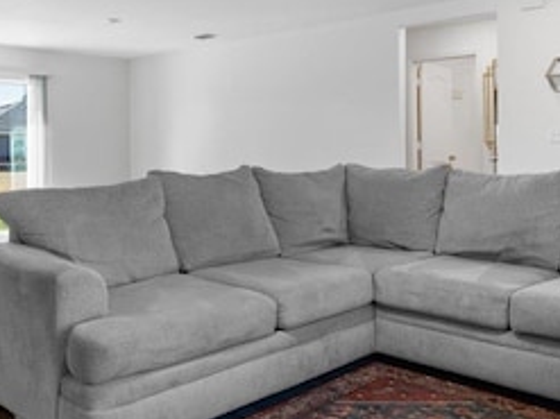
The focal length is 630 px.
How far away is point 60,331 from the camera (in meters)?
2.24

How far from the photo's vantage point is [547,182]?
3.37 metres

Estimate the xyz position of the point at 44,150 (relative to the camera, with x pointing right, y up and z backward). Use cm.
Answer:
(-327, 84, -850)

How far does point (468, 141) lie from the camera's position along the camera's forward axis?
23.5 ft

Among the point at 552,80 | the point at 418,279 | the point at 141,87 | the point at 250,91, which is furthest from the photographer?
the point at 141,87

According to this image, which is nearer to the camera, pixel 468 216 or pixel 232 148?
pixel 468 216

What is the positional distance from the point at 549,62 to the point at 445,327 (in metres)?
3.42

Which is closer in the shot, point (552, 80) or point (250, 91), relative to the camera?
point (552, 80)

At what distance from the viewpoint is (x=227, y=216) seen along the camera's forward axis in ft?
11.2

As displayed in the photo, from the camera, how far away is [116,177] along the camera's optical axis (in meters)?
9.54

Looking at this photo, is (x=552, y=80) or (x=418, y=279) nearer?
(x=418, y=279)

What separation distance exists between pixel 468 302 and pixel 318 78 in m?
4.63

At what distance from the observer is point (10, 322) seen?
2483mm

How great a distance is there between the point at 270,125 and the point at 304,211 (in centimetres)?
401

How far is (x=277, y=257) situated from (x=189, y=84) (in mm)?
5542

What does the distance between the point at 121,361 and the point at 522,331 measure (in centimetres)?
168

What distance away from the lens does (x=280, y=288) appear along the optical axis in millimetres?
2844

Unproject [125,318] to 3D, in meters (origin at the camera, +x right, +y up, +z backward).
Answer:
(-0.55, -0.37, -2.25)

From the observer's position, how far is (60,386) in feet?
7.45

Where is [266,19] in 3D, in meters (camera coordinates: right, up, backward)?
(-0.16, 2.06, -6.61)

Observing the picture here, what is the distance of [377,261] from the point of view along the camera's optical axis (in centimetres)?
346

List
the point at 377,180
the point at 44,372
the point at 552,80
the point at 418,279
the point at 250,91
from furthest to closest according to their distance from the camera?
the point at 250,91 → the point at 552,80 → the point at 377,180 → the point at 418,279 → the point at 44,372

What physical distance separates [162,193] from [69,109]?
6137 millimetres
